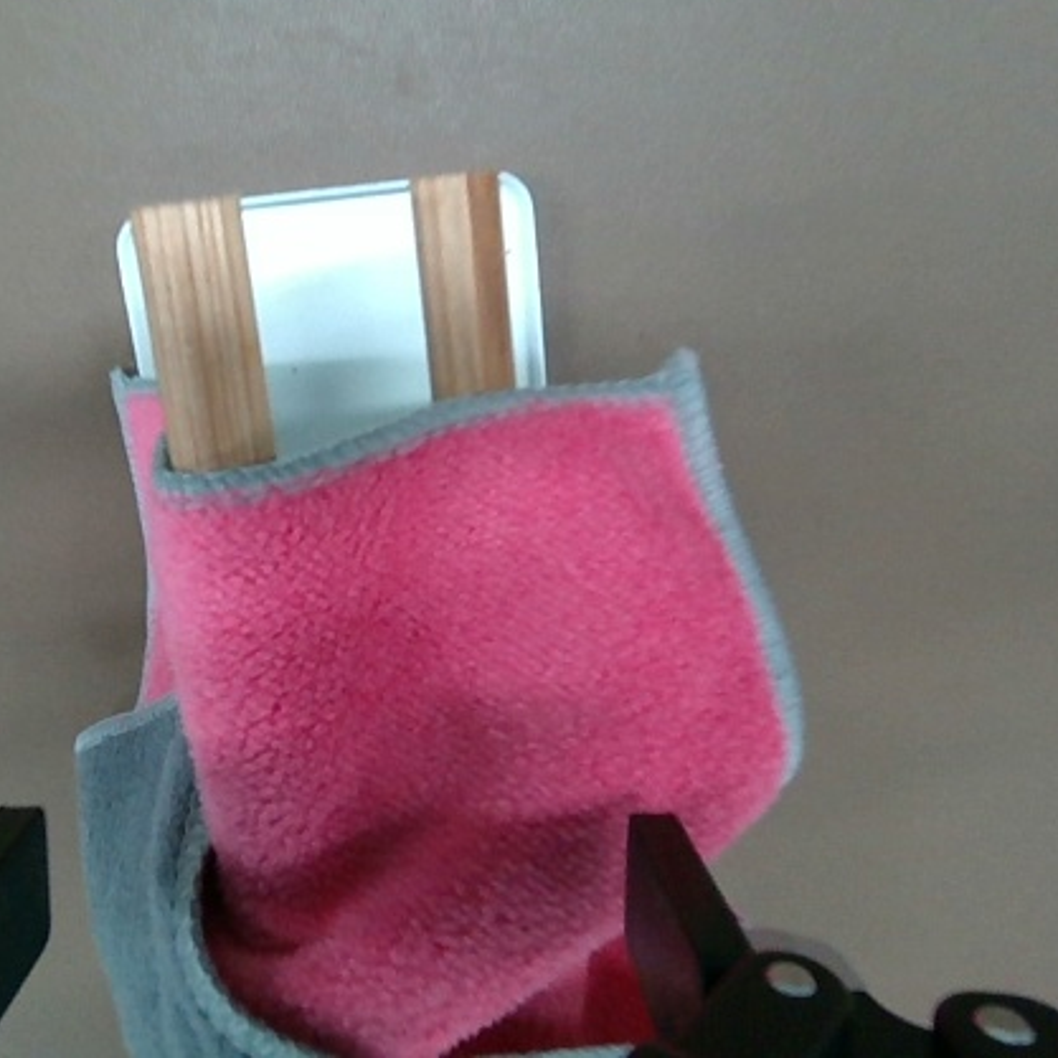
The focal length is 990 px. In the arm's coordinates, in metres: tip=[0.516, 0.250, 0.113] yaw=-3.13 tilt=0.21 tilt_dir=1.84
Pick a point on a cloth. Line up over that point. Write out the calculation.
Cloth: pixel (470, 653)
Going straight down, the gripper lands at: (341, 831)
Offset right in the picture ≈ 0.021 m
Offset up in the picture ≈ 0.034 m
Picture right, in the arm's axes = (cos(yaw), sin(yaw)) = (cos(-3.13), sin(-3.13)) = (-1.000, -0.012)
Picture up, in the arm's axes = (-sin(yaw), cos(yaw)) = (0.012, -1.000)
Move = offset right · picture right + offset up · picture up = 0.021 · (-1.000, -0.012) + 0.034 · (0.012, -1.000) = (-0.021, -0.034) m
Target = tip + move = (0.516, 0.250) + (-0.021, -0.034) = (0.495, 0.216) m
Distance to move = √((-0.021)² + (-0.034)²) = 0.040 m
Lined up already (within 0.02 m)? 0.040 ≥ 0.02, so no
